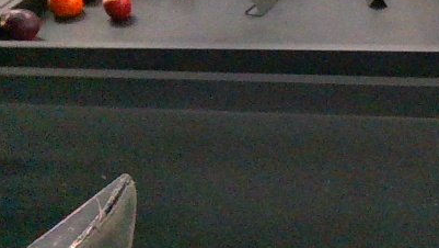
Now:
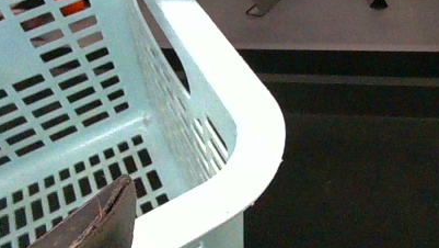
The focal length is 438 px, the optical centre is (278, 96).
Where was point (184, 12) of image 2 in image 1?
moved
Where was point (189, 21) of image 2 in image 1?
moved
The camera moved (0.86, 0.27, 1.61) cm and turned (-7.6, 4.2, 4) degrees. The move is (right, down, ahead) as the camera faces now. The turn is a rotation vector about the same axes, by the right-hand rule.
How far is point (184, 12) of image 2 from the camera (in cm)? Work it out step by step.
In image 1: it moved, so can't triangulate
Estimated depth ≈ 22.5 cm
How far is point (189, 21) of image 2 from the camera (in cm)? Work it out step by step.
In image 1: it moved, so can't triangulate
Estimated depth ≈ 21.9 cm
